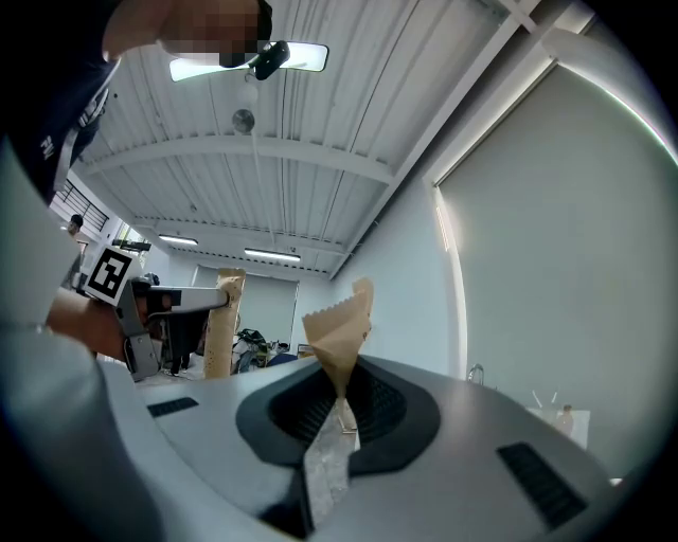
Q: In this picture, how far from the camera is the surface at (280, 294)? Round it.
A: The depth is 457 centimetres.
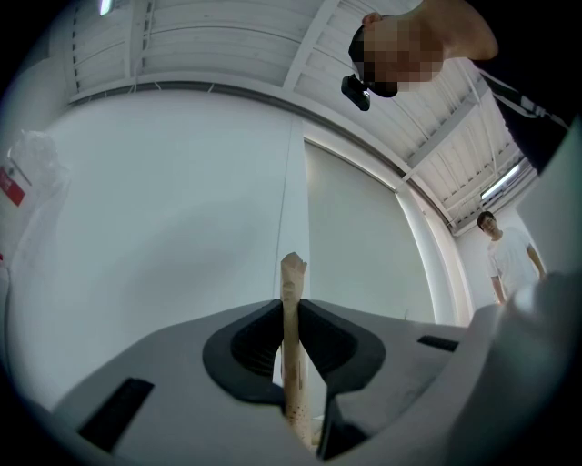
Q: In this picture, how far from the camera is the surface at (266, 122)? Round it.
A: The depth is 83 centimetres.
